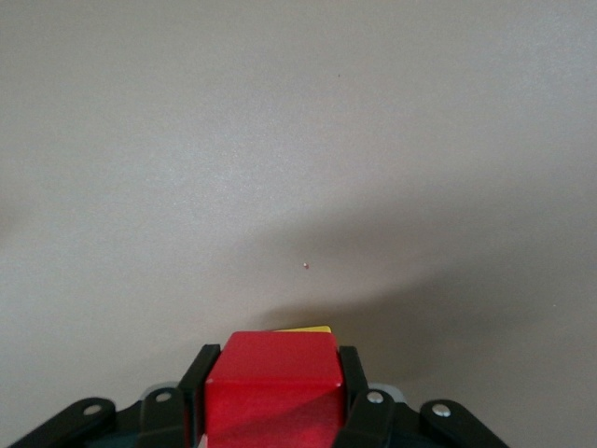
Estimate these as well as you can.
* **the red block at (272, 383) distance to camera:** 12 cm
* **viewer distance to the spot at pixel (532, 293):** 23 cm
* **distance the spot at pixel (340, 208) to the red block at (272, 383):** 13 cm
